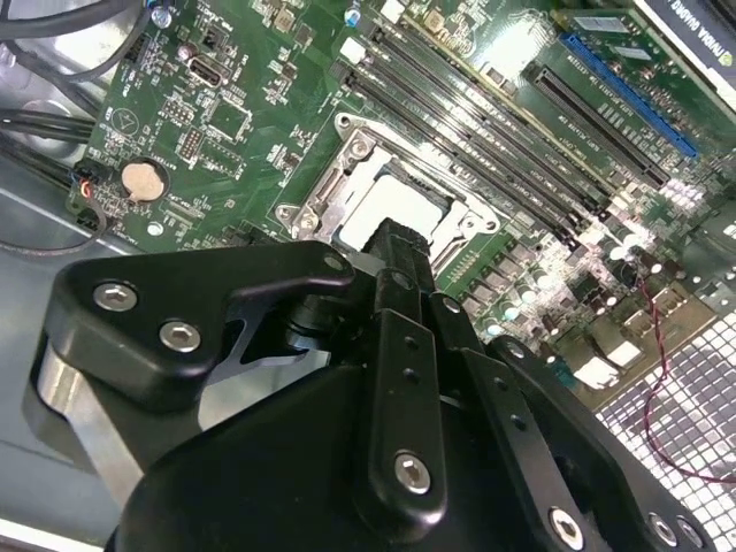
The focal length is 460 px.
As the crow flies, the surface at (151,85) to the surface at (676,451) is 15.5 inches.
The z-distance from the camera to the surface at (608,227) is 8.9 inches.
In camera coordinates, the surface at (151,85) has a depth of 8.1 inches.
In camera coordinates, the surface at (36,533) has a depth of 5.0 inches.
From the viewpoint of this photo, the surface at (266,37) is 7.8 inches away.
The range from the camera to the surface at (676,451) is 12.4 inches.
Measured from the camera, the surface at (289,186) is 9.2 inches away.
